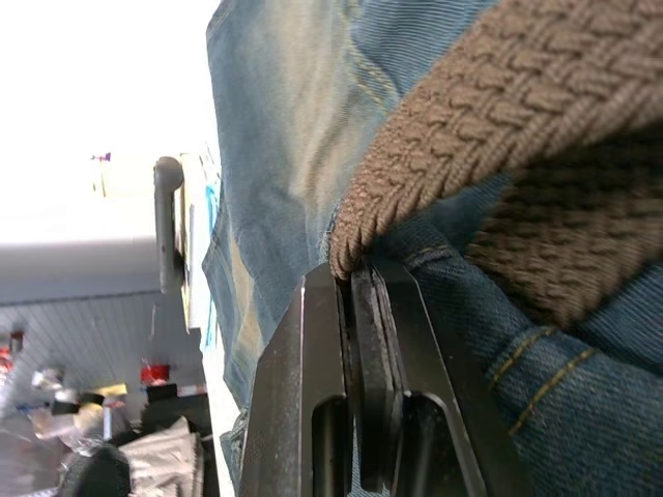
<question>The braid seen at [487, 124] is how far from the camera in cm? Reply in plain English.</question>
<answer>Somewhere near 6.0 cm.</answer>
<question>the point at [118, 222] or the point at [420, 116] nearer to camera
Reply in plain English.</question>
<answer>Should be the point at [420, 116].</answer>
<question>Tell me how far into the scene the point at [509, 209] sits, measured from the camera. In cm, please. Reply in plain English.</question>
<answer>9.1 cm or so.</answer>
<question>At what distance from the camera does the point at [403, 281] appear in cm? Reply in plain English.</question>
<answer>The depth is 7.4 cm.</answer>
